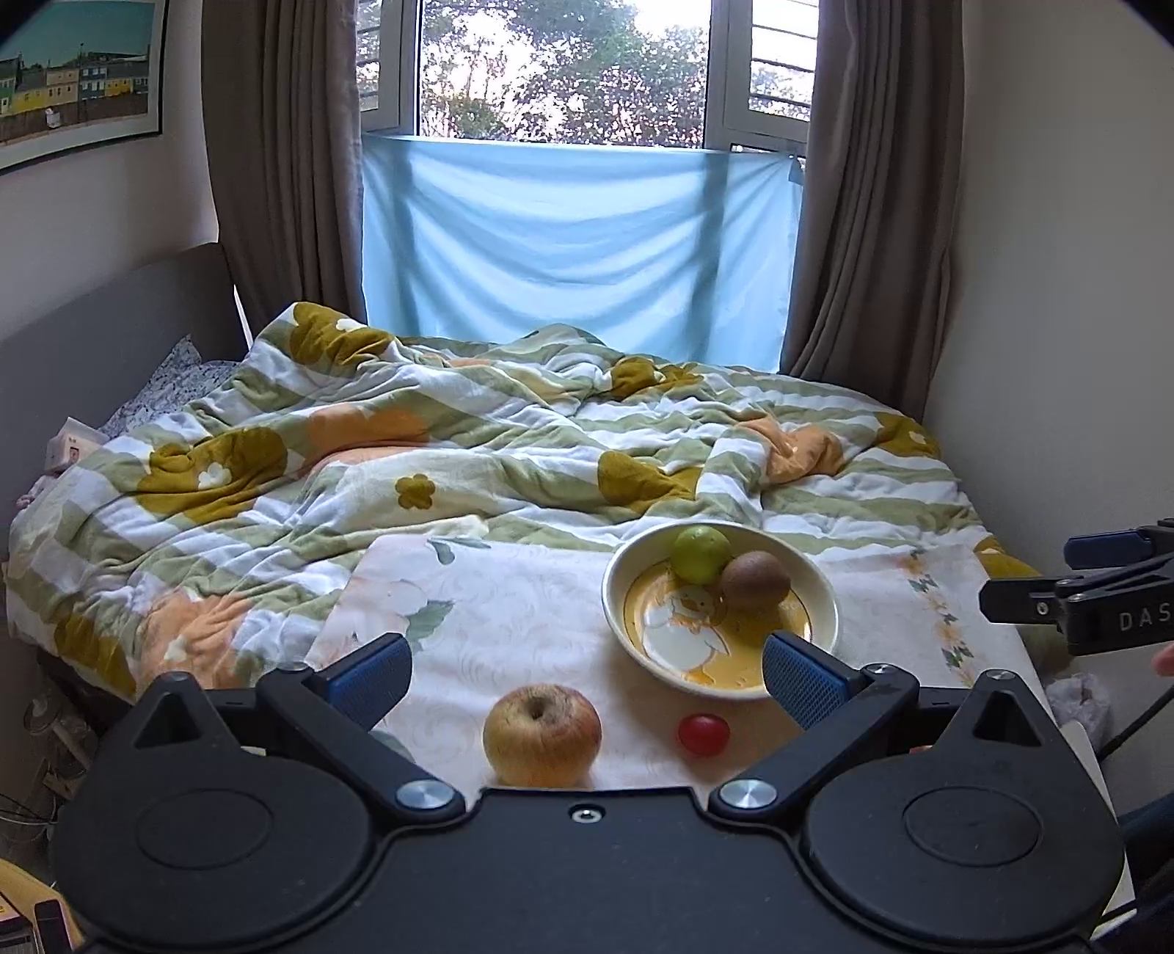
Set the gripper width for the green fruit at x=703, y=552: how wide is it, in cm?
~4.8 cm
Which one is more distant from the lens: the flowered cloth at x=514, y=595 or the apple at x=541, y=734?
The flowered cloth
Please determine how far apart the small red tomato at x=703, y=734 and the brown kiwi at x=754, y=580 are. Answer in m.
~0.139 m
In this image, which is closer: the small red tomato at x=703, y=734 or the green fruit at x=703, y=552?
The small red tomato
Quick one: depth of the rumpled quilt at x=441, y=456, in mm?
~874 mm
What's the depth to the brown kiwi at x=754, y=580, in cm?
~42.0 cm
